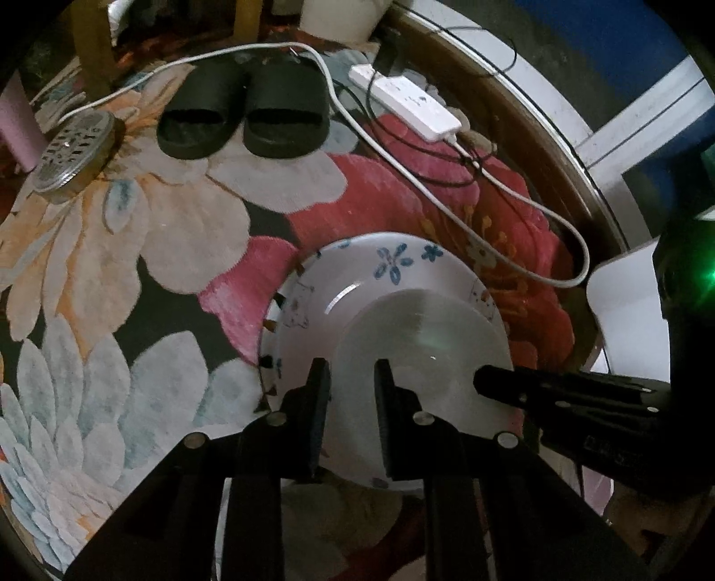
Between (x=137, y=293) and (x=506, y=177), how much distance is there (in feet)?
1.691

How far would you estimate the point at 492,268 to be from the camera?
0.986ft

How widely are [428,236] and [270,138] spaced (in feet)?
0.634

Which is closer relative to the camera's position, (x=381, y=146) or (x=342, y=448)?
(x=342, y=448)

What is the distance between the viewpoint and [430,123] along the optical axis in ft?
1.021

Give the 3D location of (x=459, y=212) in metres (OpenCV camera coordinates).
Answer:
(0.127, -0.106, 0.310)

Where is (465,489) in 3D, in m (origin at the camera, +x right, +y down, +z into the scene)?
(0.027, 0.046, 0.051)

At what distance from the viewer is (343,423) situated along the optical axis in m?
0.131

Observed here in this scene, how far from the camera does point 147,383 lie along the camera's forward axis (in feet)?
0.545

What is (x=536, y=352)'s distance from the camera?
11.18 inches

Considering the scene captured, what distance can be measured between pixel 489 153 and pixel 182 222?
46.0cm

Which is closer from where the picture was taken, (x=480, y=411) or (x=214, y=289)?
(x=480, y=411)

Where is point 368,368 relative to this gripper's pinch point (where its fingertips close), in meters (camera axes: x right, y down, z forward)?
(0.007, 0.002, 0.009)

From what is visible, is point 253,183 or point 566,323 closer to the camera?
point 253,183

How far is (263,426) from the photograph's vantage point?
7.5 centimetres

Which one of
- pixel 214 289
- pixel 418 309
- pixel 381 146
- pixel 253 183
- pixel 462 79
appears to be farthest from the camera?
pixel 462 79

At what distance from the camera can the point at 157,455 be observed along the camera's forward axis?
0.152 meters

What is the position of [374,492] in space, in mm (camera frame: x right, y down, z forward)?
(16, 165, 191)

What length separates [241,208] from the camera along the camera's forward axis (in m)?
0.230

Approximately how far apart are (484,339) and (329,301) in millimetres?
110

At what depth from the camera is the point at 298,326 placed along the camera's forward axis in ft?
0.586

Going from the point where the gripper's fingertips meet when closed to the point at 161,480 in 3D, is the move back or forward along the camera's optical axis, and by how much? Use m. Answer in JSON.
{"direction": "back", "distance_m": 0.083}

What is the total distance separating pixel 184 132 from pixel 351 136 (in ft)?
0.654

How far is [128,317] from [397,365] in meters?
0.218

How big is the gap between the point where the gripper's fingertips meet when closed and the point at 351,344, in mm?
13

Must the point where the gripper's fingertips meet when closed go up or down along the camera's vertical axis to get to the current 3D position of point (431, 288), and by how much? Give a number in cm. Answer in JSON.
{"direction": "up", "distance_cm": 4.3}

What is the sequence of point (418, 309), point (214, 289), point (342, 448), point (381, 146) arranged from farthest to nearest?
point (381, 146), point (214, 289), point (418, 309), point (342, 448)
